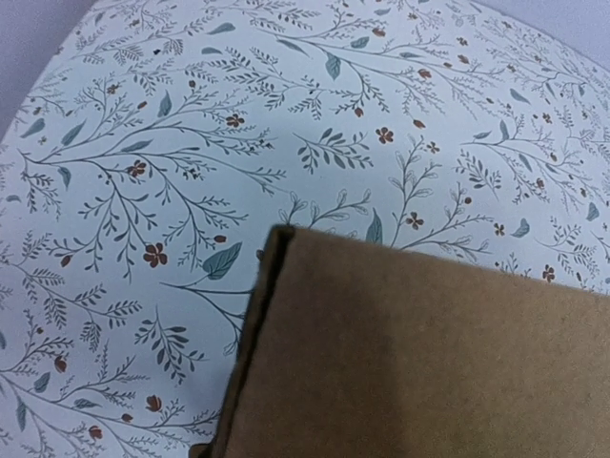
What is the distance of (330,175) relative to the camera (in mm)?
249

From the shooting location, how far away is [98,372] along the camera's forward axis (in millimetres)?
183

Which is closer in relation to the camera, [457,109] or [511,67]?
[457,109]

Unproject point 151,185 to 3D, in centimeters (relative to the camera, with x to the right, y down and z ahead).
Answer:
(-11.8, -3.0, 23.4)

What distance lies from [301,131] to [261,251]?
0.106 m

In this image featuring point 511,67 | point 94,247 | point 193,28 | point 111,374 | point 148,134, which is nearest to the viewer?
point 111,374

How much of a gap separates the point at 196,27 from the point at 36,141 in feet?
0.686

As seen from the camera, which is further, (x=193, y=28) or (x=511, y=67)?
(x=511, y=67)

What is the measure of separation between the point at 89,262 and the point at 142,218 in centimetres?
5.6

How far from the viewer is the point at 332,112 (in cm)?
27.1

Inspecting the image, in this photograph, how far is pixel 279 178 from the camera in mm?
244

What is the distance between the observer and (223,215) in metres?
0.231

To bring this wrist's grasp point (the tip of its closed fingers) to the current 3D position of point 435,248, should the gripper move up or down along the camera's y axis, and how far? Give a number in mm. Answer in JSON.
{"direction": "up", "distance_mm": 34}

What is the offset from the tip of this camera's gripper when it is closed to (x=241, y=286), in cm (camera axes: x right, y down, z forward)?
(-4.1, -1.0, 12.2)

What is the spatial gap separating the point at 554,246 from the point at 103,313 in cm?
38.9

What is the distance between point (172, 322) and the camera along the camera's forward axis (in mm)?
202

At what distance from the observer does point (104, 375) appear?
0.183 m

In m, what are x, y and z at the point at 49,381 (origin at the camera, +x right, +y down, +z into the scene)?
(-0.191, 0.118, 0.174)

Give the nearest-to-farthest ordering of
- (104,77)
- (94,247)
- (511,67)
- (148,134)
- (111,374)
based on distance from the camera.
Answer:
(111,374) < (94,247) < (148,134) < (104,77) < (511,67)

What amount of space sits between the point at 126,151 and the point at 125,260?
0.095 metres

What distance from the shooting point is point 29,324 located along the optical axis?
18.6 centimetres

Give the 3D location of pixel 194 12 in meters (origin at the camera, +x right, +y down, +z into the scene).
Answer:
(-0.125, -0.247, 0.312)

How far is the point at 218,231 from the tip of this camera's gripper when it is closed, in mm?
154

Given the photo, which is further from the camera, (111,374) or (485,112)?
(485,112)

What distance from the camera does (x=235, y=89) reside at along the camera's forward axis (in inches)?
10.71

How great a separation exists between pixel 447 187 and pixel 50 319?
1.108 ft

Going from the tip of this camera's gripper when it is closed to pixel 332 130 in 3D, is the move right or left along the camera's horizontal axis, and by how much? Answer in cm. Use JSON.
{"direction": "right", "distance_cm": 2.5}
